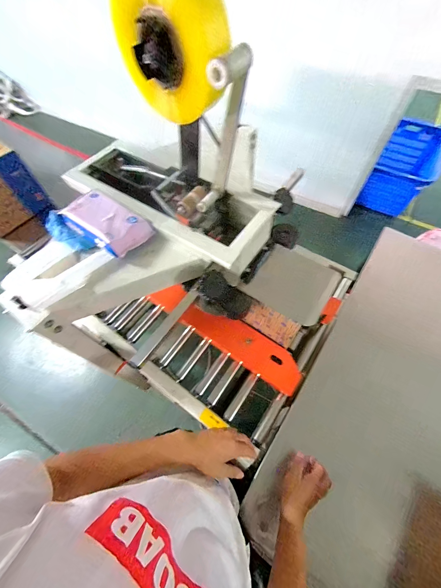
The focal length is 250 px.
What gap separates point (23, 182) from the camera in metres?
0.986

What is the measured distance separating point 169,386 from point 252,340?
28.3 centimetres

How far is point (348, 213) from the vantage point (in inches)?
70.71

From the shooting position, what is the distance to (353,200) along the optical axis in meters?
1.747

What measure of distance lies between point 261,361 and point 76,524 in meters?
0.551

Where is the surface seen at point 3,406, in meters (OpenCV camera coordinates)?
(-1.121, 0.579, 1.281)

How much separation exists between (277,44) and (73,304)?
6.574 feet

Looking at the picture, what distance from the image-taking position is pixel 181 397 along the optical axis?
725 mm

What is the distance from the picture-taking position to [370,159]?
5.152ft

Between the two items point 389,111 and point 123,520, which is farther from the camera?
point 389,111

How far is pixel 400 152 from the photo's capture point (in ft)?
6.177

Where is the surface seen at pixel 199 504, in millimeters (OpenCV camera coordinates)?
(-32, 327, 385)

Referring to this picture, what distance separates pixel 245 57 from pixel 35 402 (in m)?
1.687

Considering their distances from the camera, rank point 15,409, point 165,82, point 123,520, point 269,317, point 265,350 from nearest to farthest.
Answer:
1. point 123,520
2. point 165,82
3. point 269,317
4. point 265,350
5. point 15,409

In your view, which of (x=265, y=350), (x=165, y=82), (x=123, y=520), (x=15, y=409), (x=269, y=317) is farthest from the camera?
(x=15, y=409)

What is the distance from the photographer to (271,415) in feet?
2.247

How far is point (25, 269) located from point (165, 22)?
47.3 cm

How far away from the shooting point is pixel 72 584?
0.183m

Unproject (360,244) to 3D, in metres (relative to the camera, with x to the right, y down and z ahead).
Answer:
(0.880, -0.309, 1.559)

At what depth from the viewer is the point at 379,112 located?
1420mm

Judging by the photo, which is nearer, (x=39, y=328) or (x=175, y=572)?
(x=175, y=572)

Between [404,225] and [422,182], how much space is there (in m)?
0.284

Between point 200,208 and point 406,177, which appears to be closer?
point 200,208
